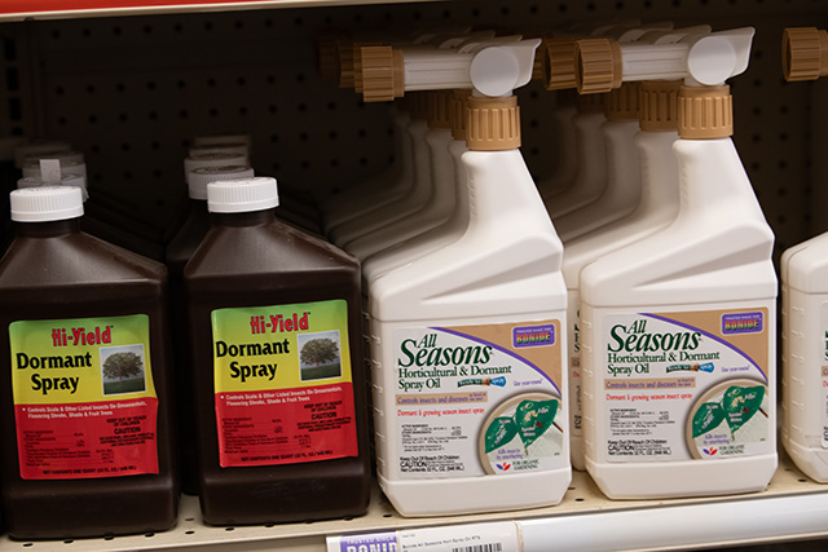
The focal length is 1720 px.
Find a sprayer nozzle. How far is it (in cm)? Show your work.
Location: (382, 74)
Opposite edges: (379, 47), (384, 101)
Apparent span = √((384 − 379)² + (101 − 47)²) = 54 px
Physical span ≈ 3.3 cm
Depth = focal length × physical span ÷ apparent span = 1720 × 3.3 ÷ 54 = 105.1 cm
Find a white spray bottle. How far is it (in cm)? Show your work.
Location: (478, 331)
Opposite edges: (458, 509), (505, 44)
Apparent span = √((505 − 458)² + (509 − 44)²) = 467 px
Physical span ≈ 28.2 cm
Depth = focal length × physical span ÷ apparent span = 1720 × 28.2 ÷ 467 = 103.9 cm
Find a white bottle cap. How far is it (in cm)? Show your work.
Location: (45, 203)
Opposite edges: (12, 206), (82, 202)
Apparent span = √((82 − 12)² + (206 − 202)²) = 70 px
Physical span ≈ 4.1 cm
Depth = focal length × physical span ÷ apparent span = 1720 × 4.1 ÷ 70 = 100.7 cm
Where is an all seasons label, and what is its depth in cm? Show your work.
Location: (479, 400)
Opposite edges: (392, 413), (559, 387)
Apparent span = √((559 − 392)² + (413 − 387)²) = 169 px
Physical span ≈ 10.2 cm
Depth = focal length × physical span ÷ apparent span = 1720 × 10.2 ÷ 169 = 103.8 cm
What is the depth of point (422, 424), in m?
1.042
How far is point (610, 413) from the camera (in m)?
1.058
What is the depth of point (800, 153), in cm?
134.8
